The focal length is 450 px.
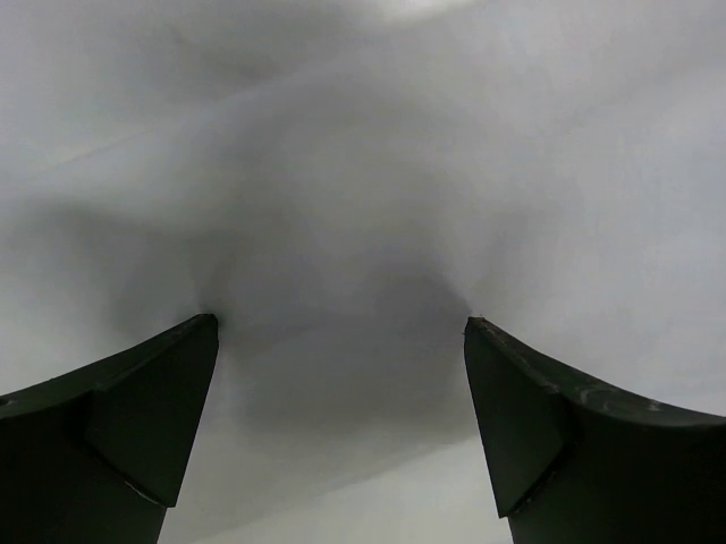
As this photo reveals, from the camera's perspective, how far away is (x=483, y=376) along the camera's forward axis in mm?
127

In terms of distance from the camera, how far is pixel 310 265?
0.143m

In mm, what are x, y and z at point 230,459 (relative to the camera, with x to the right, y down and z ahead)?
(-54, 80, 192)

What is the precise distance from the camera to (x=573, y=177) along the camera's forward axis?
132 mm

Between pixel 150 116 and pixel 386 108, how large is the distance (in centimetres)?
6.2

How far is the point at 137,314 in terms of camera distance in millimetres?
148

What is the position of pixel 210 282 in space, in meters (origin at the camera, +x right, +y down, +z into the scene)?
(-0.046, 0.002, 0.143)

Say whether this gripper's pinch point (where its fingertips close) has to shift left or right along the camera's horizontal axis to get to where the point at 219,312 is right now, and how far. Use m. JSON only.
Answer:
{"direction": "left", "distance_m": 0.040}

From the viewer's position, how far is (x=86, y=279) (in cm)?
14.0

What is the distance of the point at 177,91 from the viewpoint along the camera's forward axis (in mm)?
112

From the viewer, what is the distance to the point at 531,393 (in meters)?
0.092

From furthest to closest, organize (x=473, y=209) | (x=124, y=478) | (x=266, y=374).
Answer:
(x=266, y=374)
(x=473, y=209)
(x=124, y=478)

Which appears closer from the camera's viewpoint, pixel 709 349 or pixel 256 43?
pixel 256 43

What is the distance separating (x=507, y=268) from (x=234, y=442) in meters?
0.130

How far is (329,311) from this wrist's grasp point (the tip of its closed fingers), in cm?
0.7

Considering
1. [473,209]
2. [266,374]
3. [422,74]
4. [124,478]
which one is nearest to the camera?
[124,478]

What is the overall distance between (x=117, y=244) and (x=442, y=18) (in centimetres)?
11.0

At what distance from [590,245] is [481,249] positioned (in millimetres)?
36

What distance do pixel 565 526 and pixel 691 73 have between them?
11.9 centimetres

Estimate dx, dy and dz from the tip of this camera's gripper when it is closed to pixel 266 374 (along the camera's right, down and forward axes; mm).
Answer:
(-28, 20, 17)

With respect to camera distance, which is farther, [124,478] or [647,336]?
[647,336]

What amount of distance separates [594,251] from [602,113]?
0.148ft

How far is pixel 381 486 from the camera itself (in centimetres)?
21.0

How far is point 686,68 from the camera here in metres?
0.117

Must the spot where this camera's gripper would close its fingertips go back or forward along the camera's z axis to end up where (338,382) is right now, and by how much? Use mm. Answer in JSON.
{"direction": "forward", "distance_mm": 22}

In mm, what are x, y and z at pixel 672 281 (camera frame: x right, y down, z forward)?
(111, 2, 154)

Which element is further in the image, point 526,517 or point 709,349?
point 709,349
